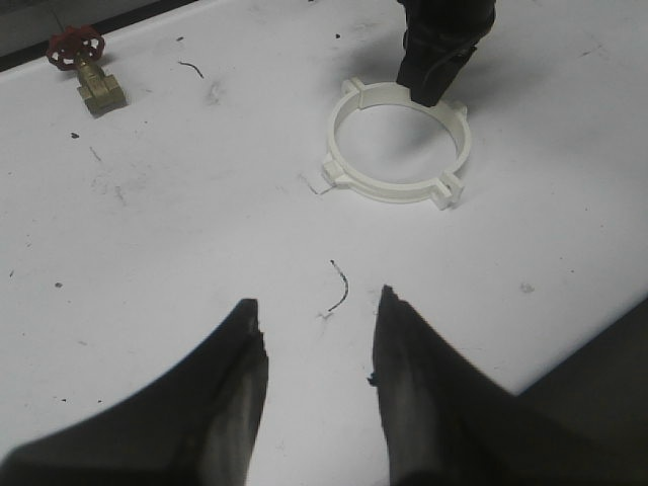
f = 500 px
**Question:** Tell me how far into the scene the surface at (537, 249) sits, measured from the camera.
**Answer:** 390 millimetres

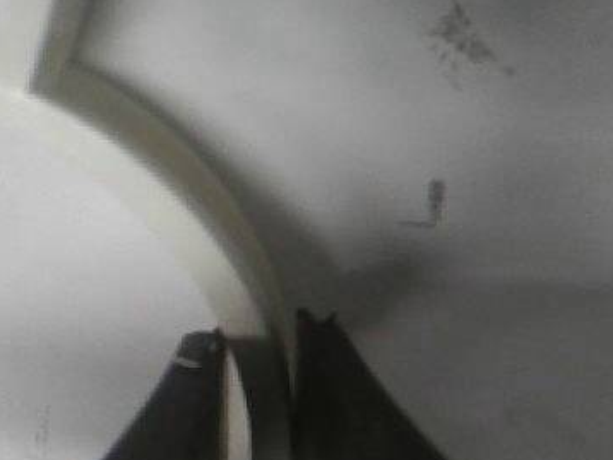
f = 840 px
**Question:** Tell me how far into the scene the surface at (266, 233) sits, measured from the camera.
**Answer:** 134 millimetres

